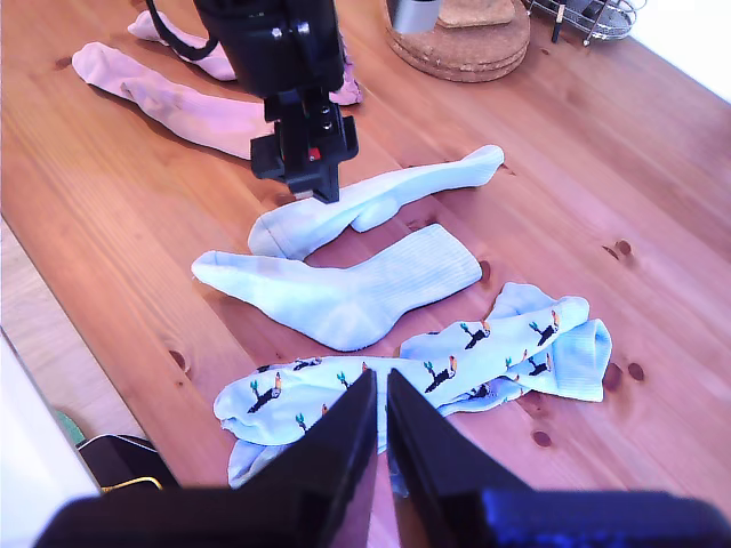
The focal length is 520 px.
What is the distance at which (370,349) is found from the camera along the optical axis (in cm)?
40.9

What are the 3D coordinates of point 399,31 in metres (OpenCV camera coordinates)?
(0.013, -0.123, 0.260)

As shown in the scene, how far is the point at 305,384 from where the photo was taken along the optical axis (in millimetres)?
357

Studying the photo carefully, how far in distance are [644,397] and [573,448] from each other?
0.08 meters

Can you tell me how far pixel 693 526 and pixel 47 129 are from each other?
0.57 m

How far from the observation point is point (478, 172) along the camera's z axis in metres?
0.48

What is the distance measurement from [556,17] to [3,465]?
719 mm

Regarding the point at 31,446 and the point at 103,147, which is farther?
the point at 103,147

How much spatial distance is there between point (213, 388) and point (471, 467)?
1.074ft

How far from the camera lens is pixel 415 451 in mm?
89

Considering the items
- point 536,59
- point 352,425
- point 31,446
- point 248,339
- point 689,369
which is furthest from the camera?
point 536,59

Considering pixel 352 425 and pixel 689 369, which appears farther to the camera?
pixel 689 369

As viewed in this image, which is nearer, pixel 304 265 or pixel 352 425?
pixel 352 425

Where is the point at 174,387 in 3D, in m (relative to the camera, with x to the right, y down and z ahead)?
(-0.144, 0.080, 0.375)

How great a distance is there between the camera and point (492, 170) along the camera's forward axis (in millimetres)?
490

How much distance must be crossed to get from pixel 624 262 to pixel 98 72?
537mm

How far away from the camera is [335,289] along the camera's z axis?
402 mm

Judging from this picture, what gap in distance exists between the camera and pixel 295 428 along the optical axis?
0.34 m

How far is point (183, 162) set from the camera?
48.1 centimetres

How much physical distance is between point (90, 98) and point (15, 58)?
10.0cm

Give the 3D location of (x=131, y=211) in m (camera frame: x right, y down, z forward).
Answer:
(-0.208, -0.056, 0.447)

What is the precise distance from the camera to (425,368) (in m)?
0.36

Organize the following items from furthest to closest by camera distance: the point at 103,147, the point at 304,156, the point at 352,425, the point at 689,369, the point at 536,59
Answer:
the point at 536,59 > the point at 103,147 > the point at 689,369 > the point at 304,156 > the point at 352,425
